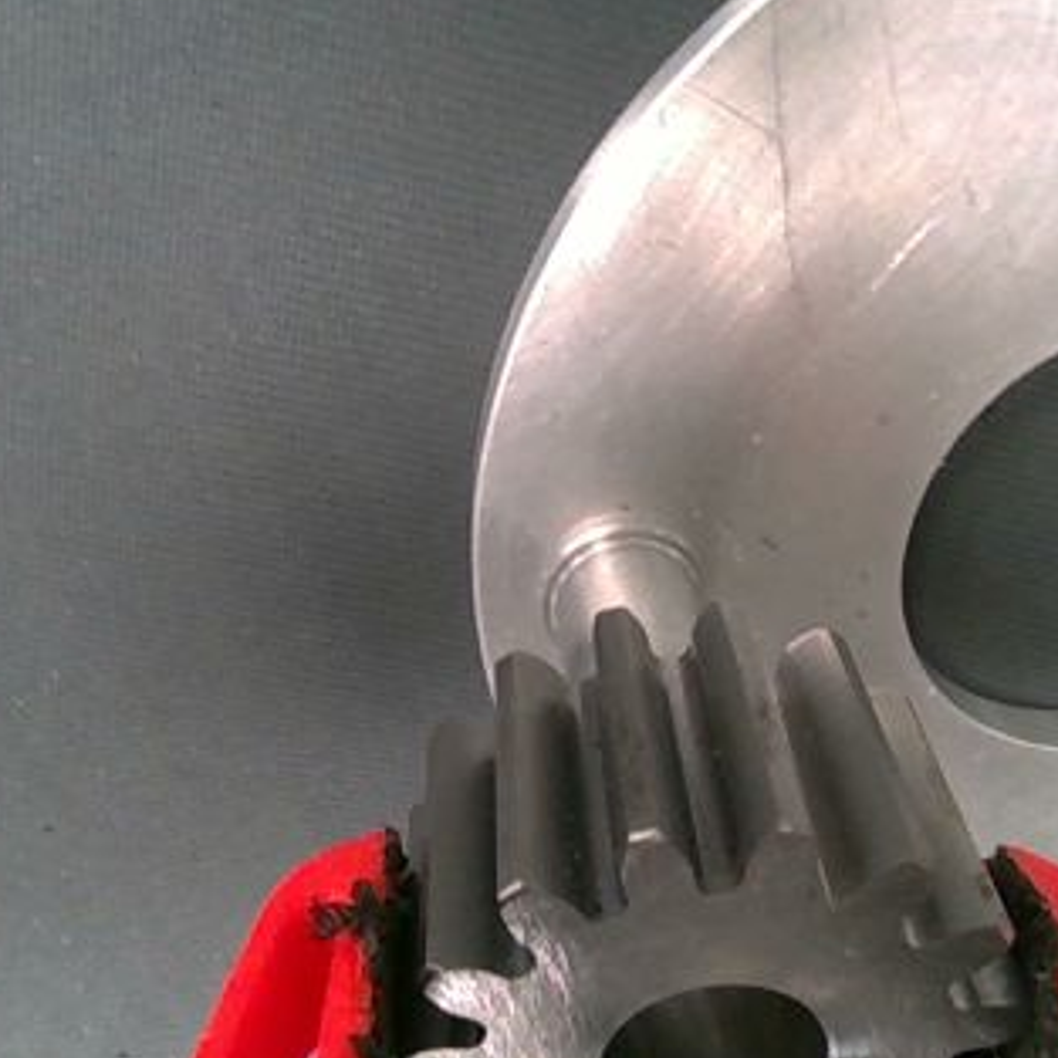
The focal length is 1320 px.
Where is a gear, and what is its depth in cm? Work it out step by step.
Location: (718, 931)
Edges: (424, 927), (1008, 927)
Apparent size = 1008 - 424 = 584 px
True size ~ 3.6 cm
Distance = focal length * true size / apparent size = 1320 * 3.6 / 584 = 8.1 cm
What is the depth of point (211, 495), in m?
0.131
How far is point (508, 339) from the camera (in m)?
0.123
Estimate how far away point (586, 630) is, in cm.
13.2
